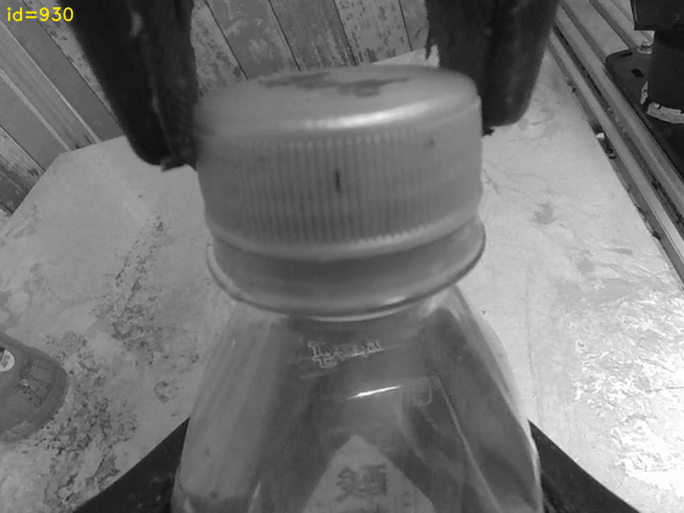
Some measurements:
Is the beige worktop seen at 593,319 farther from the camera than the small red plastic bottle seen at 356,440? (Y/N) Y
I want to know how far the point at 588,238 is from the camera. 32.1 centimeters
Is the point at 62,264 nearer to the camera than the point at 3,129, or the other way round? the point at 62,264
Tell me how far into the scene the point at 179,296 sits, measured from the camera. 42.1 centimeters
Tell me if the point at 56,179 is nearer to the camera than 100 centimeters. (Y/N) Y
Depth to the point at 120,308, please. 43.8 centimeters
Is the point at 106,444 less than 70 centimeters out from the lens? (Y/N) Y
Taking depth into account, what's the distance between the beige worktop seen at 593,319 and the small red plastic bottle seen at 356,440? 27.5 centimeters
